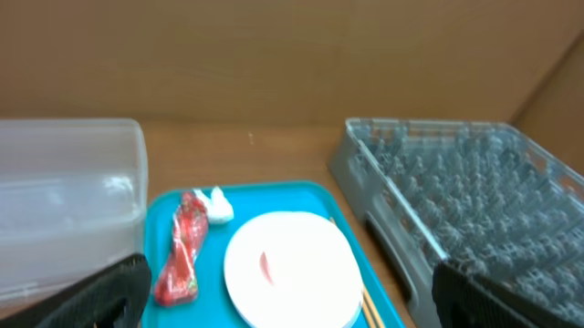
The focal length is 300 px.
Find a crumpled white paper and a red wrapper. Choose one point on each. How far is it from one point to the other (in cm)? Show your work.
Crumpled white paper: pixel (217, 205), depth: about 42.7 cm
Red wrapper: pixel (183, 251), depth: about 36.7 cm
Offset across the image: about 5.6 cm
Depth offset = 42.7 - 36.7 = 6.0 cm
Distance = sqrt(offset across the image^2 + depth offset^2) = sqrt(5.6^2 + 6.0^2) = 8.2 cm
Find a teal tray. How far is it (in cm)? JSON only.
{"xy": [315, 195], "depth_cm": 54.0}
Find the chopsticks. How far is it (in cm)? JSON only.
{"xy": [370, 308], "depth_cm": 40.1}
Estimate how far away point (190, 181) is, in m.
0.507
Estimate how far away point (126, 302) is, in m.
0.082
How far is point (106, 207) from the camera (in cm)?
42.9
